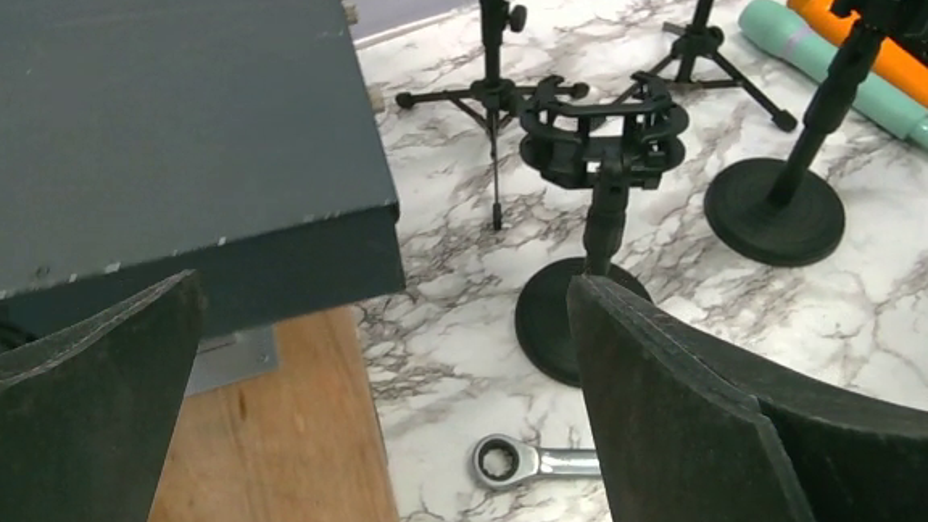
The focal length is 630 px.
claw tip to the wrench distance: 33.3 cm
